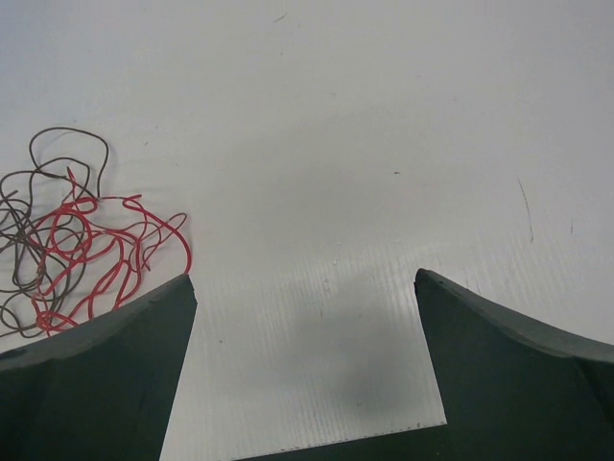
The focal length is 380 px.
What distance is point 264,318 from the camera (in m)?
0.28

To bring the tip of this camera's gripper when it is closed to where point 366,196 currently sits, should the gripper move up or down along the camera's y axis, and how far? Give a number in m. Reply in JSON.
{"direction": "up", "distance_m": 0.048}

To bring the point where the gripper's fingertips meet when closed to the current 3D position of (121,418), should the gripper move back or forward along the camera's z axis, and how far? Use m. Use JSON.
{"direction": "back", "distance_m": 0.058}

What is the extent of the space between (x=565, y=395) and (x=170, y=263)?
28.2cm

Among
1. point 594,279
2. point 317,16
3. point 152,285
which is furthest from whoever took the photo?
point 317,16

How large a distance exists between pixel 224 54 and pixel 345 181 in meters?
0.16

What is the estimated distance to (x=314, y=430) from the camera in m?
0.26

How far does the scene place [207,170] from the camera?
1.019ft

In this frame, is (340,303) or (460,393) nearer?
(460,393)

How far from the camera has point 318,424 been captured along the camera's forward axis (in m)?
0.26

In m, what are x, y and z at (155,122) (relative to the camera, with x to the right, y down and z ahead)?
(-0.133, -0.099, 0.326)

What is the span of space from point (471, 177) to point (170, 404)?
251 mm

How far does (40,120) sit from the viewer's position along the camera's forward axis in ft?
1.13

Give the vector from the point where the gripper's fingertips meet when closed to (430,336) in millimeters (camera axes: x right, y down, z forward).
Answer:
(45, 19, -15)

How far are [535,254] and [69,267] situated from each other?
361mm

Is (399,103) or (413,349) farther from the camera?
(399,103)

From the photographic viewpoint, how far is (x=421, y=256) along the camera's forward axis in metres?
0.27

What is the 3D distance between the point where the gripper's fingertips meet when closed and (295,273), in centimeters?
13.6

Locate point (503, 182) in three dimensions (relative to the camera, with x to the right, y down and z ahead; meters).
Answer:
(0.145, -0.039, 0.276)

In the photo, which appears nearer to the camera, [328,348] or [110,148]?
[328,348]

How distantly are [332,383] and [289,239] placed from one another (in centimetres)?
11.0

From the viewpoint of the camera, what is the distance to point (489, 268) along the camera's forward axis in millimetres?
266

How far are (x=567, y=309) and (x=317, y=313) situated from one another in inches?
6.80

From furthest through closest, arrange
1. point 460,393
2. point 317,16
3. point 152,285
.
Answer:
point 317,16
point 152,285
point 460,393

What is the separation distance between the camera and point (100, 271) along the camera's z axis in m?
0.31

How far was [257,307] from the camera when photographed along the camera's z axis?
0.28 meters

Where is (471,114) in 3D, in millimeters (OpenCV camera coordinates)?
(127, -94, 289)
